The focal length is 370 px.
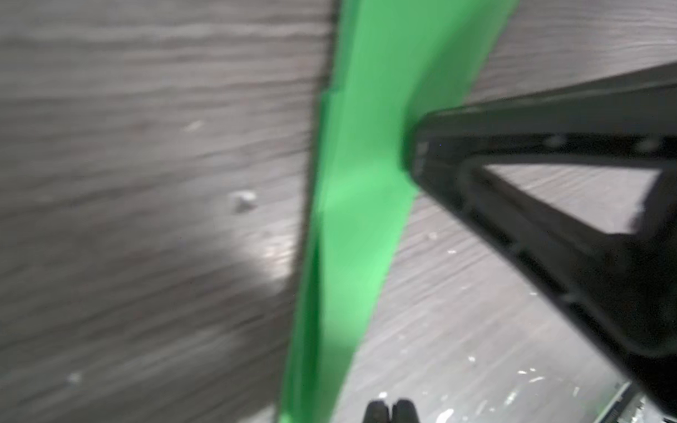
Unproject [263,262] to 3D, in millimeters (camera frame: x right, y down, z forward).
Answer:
(-15, 10, 83)

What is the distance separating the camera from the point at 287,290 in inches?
3.51

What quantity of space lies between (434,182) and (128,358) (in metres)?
0.07

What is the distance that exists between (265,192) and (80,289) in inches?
1.31

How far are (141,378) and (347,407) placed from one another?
62 mm

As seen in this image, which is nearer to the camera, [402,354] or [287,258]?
[287,258]

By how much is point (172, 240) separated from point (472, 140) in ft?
0.20

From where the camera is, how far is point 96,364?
0.235ft

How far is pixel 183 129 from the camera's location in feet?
0.22

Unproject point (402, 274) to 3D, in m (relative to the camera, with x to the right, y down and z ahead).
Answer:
(0.020, 0.017, 0.110)

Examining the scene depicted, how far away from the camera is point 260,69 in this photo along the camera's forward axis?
6.9 centimetres

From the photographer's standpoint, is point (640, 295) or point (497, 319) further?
point (497, 319)

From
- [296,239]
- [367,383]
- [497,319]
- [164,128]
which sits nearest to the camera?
[164,128]

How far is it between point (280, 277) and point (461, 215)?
4.5 cm

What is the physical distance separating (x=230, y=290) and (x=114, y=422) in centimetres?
3.0

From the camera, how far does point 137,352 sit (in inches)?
2.94

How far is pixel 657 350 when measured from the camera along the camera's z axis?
0.218 feet

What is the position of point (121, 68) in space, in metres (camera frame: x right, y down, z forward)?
(-0.031, -0.020, 0.059)

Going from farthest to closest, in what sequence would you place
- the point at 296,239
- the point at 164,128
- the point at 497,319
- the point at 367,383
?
the point at 497,319 > the point at 367,383 > the point at 296,239 > the point at 164,128

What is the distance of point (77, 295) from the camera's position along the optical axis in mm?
66

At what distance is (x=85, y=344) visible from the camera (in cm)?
7.0

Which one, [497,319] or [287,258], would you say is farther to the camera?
[497,319]

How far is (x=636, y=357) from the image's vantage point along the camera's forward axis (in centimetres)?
7.1
